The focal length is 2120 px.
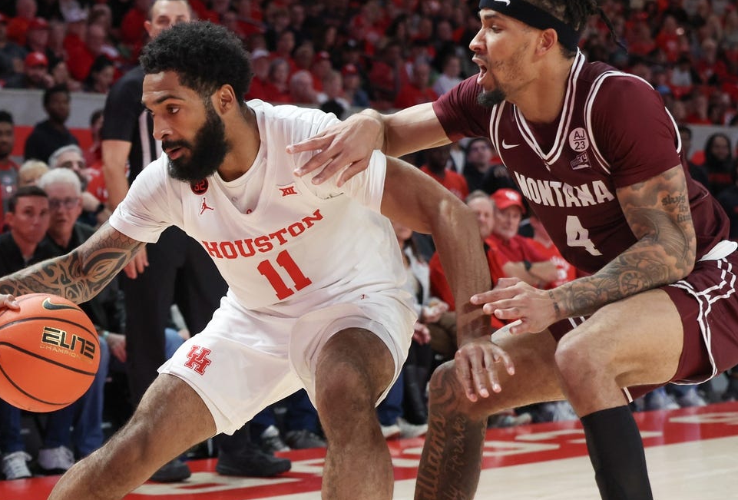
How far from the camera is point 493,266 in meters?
14.8

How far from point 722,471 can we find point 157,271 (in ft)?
10.4

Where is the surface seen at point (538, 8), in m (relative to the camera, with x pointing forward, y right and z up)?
(6.71, 0.54, 0.76)

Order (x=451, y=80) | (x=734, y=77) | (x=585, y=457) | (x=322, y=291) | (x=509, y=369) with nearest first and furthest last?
(x=509, y=369), (x=322, y=291), (x=585, y=457), (x=451, y=80), (x=734, y=77)

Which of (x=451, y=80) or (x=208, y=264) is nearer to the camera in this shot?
(x=208, y=264)

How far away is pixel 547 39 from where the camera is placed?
6.76m

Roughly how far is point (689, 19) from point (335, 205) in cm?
3026

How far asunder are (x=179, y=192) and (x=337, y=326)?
84 cm

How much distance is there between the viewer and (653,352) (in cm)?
624

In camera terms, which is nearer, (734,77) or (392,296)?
(392,296)

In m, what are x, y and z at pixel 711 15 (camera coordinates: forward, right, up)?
(36.46, 5.89, 4.03)

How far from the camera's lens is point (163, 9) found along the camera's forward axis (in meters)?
10.5

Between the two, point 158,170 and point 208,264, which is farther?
point 208,264

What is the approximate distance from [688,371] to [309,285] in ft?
4.46

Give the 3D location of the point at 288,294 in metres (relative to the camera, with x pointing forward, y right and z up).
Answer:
(7.19, -0.27, -0.15)

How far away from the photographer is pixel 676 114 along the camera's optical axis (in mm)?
27497

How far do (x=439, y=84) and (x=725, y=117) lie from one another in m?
5.96

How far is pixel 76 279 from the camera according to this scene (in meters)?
7.14

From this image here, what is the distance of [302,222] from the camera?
7029 mm

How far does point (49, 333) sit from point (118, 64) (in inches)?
597

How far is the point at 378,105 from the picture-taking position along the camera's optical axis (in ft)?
79.0

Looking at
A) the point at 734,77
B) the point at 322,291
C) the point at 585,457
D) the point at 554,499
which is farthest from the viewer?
the point at 734,77

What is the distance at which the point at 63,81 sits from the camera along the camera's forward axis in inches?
745
